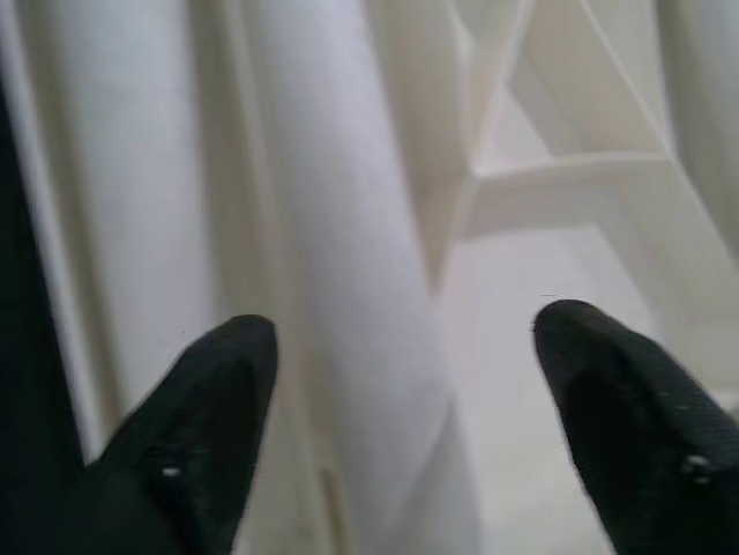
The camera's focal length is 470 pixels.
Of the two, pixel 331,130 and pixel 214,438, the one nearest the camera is pixel 214,438.
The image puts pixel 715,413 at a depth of 61 millimeters.
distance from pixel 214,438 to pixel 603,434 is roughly 60 millimeters
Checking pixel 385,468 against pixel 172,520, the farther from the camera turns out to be pixel 385,468.
